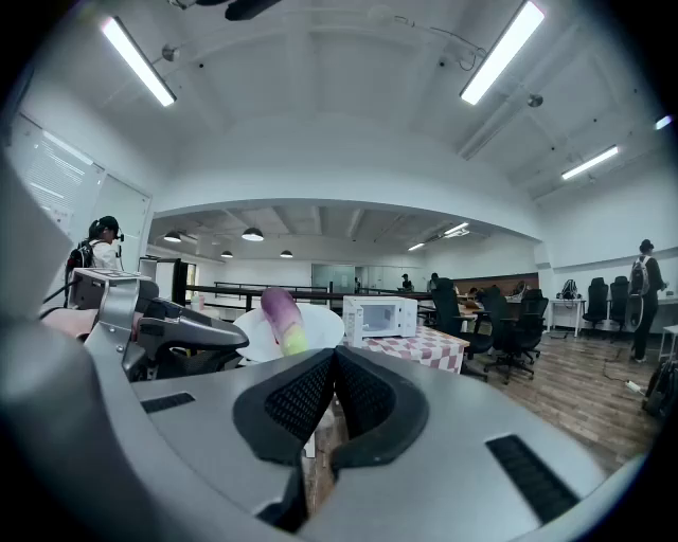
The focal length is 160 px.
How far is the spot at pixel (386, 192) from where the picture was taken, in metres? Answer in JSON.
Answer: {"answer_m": 1.97}
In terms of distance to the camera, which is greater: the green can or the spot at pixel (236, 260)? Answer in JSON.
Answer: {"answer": null}
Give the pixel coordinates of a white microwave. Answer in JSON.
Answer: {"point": [380, 318]}
